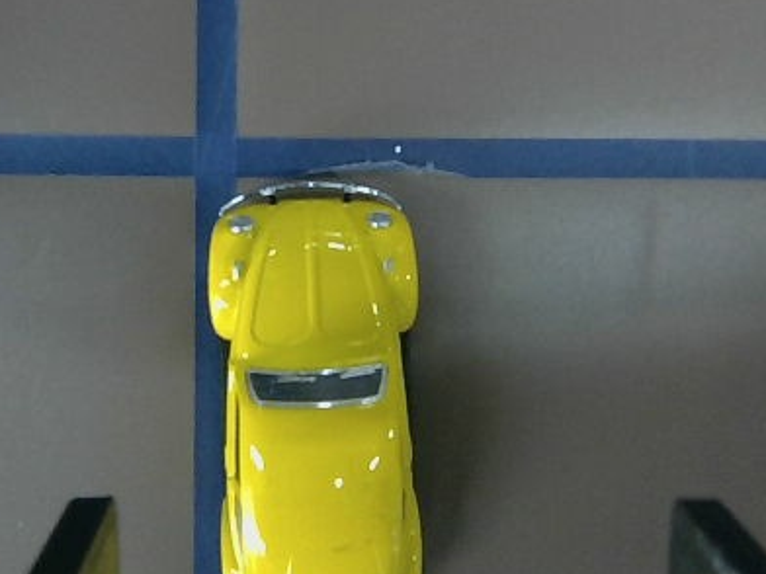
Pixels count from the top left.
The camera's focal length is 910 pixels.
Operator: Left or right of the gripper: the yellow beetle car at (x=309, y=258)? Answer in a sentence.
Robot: From the hand's current position, the yellow beetle car is to the left.
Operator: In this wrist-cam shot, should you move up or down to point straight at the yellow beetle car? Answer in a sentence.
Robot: For the jaws to point directly at the yellow beetle car, the camera frame direction is up.
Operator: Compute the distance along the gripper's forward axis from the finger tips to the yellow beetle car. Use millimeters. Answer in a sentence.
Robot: The forward distance from the fingertips along the approach axis to the yellow beetle car is 40 millimetres.
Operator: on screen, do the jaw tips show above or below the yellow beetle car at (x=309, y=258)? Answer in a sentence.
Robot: The jaw tips appear below the yellow beetle car at (x=309, y=258) in the camera image.
